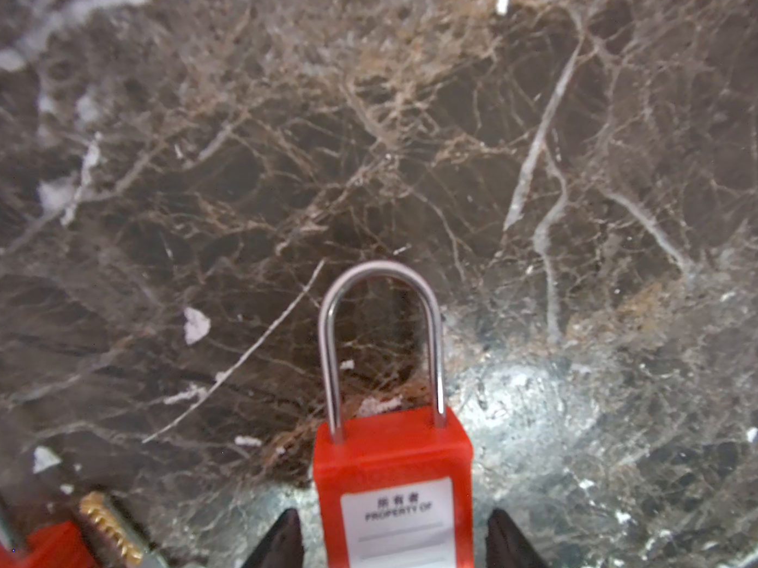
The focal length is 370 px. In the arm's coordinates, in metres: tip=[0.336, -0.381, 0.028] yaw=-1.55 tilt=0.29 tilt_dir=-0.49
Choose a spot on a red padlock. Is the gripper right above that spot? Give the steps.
Red padlock: at (392, 465)
Going straight down, the gripper lands at: (387, 533)
Gap right in the picture: about 0.000 m
Gap up in the picture: about 0.021 m
Picture right, in the arm's axes = (cos(yaw), sin(yaw)) = (cos(-1.55), sin(-1.55)) = (0.021, -1.000)
Picture up, in the arm's axes = (-sin(yaw), cos(yaw)) = (1.000, 0.021)
Move = gap right * picture right + gap up * picture up = 0.000 * (0.021, -1.000) + 0.021 * (1.000, 0.021) = (0.021, 0.000) m
Goal = tip + move = (0.336, -0.381) + (0.021, 0.000) = (0.357, -0.381) m
Distance to move = sqrt(0.021^2 + 0.000^2) = 0.021 m
Lined up (within 0.02 m)? 0.021 >= 0.02, so no
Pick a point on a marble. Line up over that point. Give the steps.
Marble: at (618, 221)
Going straight down, the gripper lands at: (387, 533)
Gap right in the picture: about 0.068 m
Gap up in the picture: about 0.074 m
Picture right, in the arm's axes = (cos(yaw), sin(yaw)) = (cos(-1.55), sin(-1.55)) = (0.021, -1.000)
Picture up, in the arm's axes = (-sin(yaw), cos(yaw)) = (1.000, 0.021)
Move = gap right * picture right + gap up * picture up = 0.068 * (0.021, -1.000) + 0.074 * (1.000, 0.021) = (0.075, -0.066) m
Goal = tip + move = (0.336, -0.381) + (0.075, -0.066) = (0.411, -0.447) m
Distance to move = sqrt(0.075^2 + (-0.066)^2) = 0.100 m
Lined up to begin with (within 0.02 m)? 0.100 >= 0.02, so no
